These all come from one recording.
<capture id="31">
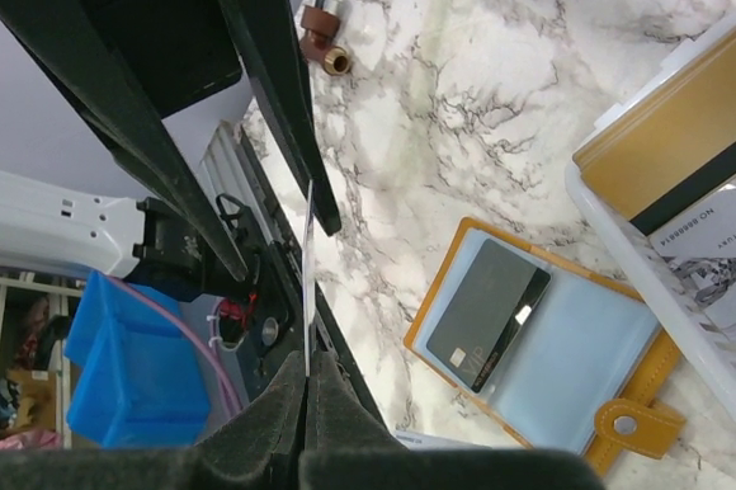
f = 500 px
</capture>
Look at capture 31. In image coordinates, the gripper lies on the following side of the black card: left.
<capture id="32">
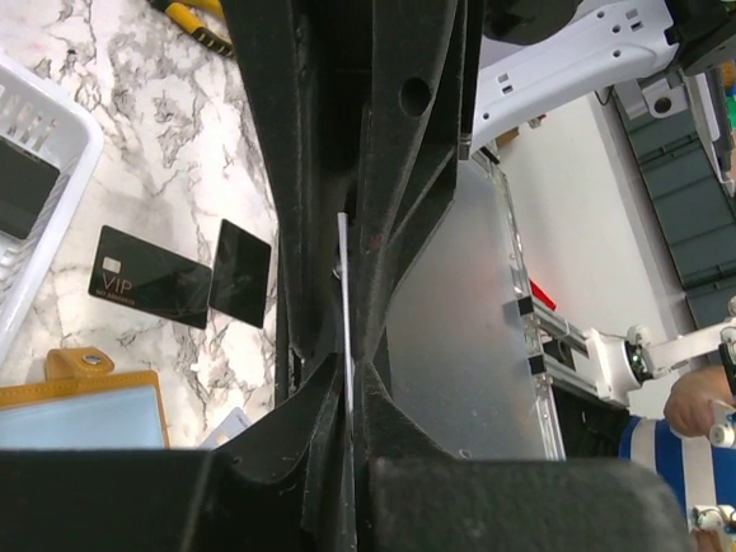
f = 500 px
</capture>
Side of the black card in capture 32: left.
